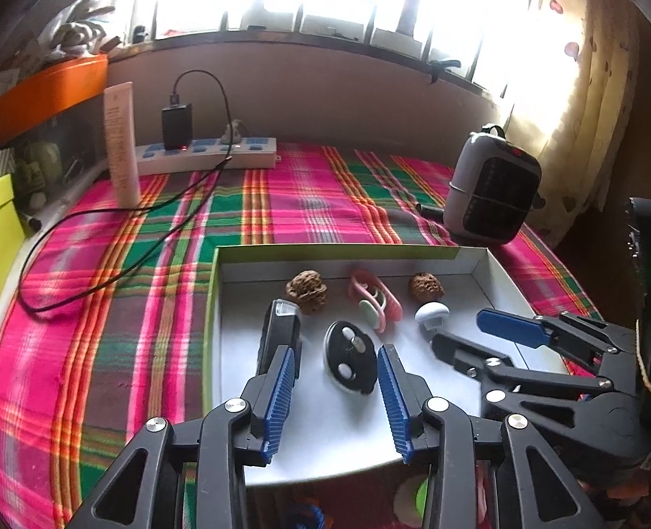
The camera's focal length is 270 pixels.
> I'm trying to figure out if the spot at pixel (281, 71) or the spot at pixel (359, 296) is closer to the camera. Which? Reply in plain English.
The spot at pixel (359, 296) is in front.
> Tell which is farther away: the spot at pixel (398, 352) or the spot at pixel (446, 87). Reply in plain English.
The spot at pixel (446, 87), it's more distant.
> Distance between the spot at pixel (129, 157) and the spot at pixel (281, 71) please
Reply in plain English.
That's roughly 32.7 cm.
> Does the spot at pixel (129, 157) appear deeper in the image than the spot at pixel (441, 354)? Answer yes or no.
Yes.
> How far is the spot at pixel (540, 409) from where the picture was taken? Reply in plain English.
Around 6.9 cm.
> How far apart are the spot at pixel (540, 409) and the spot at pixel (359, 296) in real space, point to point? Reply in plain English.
I get 13.9 cm.
